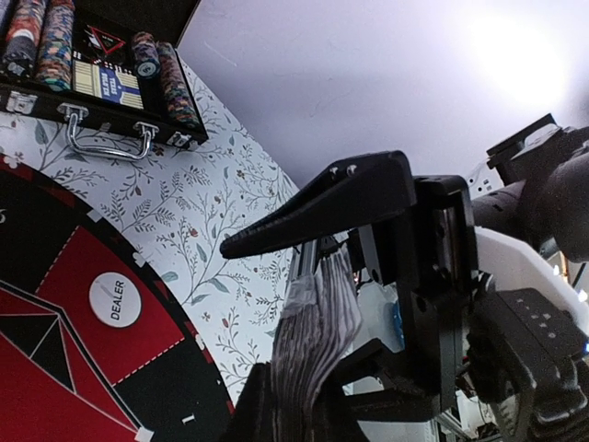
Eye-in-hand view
Prompt: What depth does the camera see point (152, 13) at? [centimetres]
Response: 39.3cm

Prompt: Camera-to-point (454, 186) range? [centimetres]
Response: 11.2cm

Prompt: Depth check: is point (144, 416) in front of point (142, 224) from the camera's point of view? Return a boolean.
Response: true

Prompt: I'm trying to figure out if point (248, 203) or point (497, 380) is closer to the camera. Which?
Response: point (497, 380)

Prompt: Quick check: how far is point (142, 224) from point (534, 330)? [centimetres]
Response: 31.4cm

Prompt: Would you say point (534, 330) lies more than 4cm from where the camera is? Return a boolean.
Response: true

Prompt: What is the true 3D distance from point (248, 203) to point (454, 186)? [centimetres]
Response: 38.7cm

